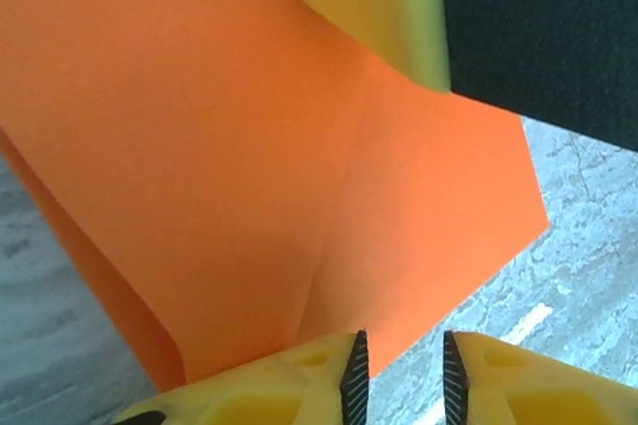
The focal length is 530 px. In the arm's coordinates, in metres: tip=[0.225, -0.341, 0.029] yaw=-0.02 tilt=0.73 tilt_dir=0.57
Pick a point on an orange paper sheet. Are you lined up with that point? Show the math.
Orange paper sheet: at (252, 189)
Where the gripper would land if lowered straight down: (357, 332)
Gap right in the picture ≈ -0.022 m
Gap up in the picture ≈ 0.031 m
Picture right, in the arm's axes = (cos(yaw), sin(yaw)) = (cos(-0.02), sin(-0.02)) = (1.000, -0.020)
Picture up, in the arm's axes = (-sin(yaw), cos(yaw)) = (0.020, 1.000)
Move = gap right · picture right + gap up · picture up = -0.022 · (1.000, -0.020) + 0.031 · (0.020, 1.000) = (-0.021, 0.031) m
Goal = tip + move = (0.225, -0.341) + (-0.021, 0.031) = (0.204, -0.310) m
Length of the move = √((-0.021)² + 0.031²) = 0.037 m
Lined up (within 0.02 m)? 0.037 ≥ 0.02, so no
